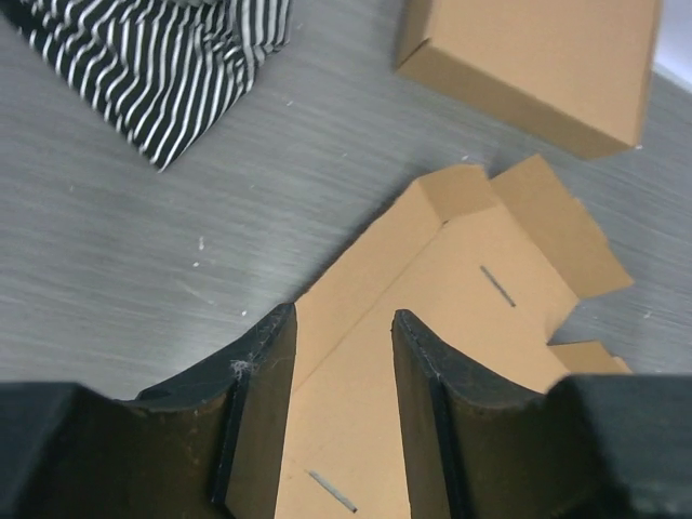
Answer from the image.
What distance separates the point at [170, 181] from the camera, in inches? I'd say 13.2in.
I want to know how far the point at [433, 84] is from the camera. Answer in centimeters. The point at [433, 84] sits about 41.3cm away.
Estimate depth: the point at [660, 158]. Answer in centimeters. Maybe 53.6cm.
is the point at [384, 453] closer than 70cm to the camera yes
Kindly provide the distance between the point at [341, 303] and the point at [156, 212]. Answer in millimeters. Around 171mm.
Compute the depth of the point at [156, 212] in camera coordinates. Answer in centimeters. It's roughly 33.2cm from the lens.
